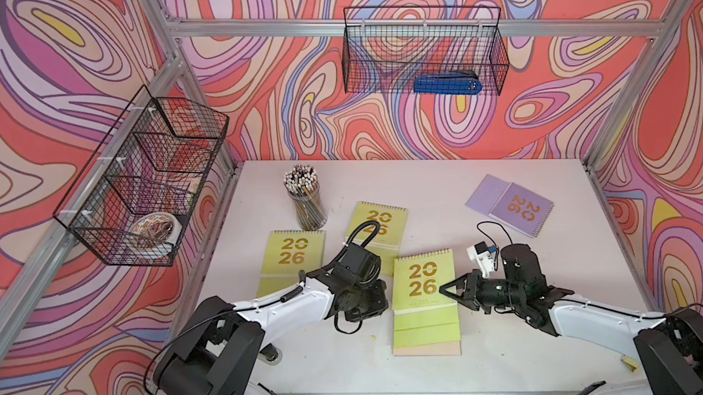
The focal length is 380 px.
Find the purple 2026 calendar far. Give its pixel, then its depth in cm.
(511, 203), 110.2 cm
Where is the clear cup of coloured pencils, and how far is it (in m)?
(302, 182), 0.927 m
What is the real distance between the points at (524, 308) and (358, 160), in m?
0.744
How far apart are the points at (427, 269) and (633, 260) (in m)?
0.615
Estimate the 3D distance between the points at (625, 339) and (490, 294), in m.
0.281
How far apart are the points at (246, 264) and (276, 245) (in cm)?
8.9
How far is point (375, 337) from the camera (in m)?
0.874
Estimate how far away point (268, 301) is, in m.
0.523
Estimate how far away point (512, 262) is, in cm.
70.8
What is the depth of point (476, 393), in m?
0.815
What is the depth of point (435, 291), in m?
0.848
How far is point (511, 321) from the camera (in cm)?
89.6
